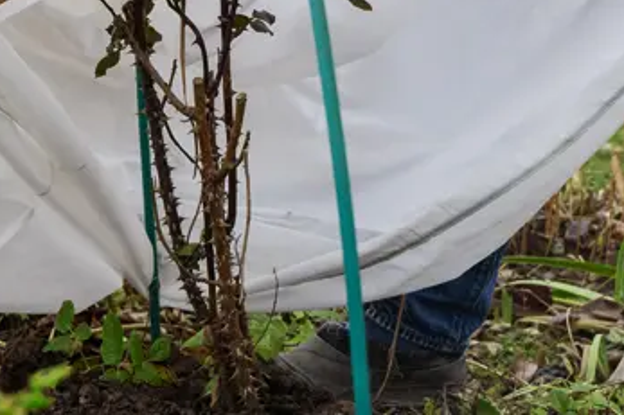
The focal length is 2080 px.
[request] Straight-line distance, the shoe seen at column 383, row 374 to the white protective fabric seen at column 18, row 88? [m] Just the number.
[reply] 0.53
[request] What depth does the camera see the green plastic-coated stake seen at column 150, row 184 at? [m] Just the number.
[reply] 2.01
[request] How much distance separates the camera from the white protective fabric seen at column 18, row 88? [m] Just the number.
[reply] 1.85
[request] How far does the shoe seen at column 383, row 374 lie from the point of view of this shot? [m] Just the number.
[reply] 2.11
[request] If you stretched a string from the surface at column 279, row 171 straight to the green plastic-coated stake seen at column 150, row 184, how long would it be? [m] Just the number.
[reply] 0.14
[request] What's the z-distance of the surface at column 279, row 171 from the camera? [m] Just the number.
[reply] 2.07
[request] Estimate depth: the surface at column 536, row 74. [m] Just the number.
[reply] 2.02
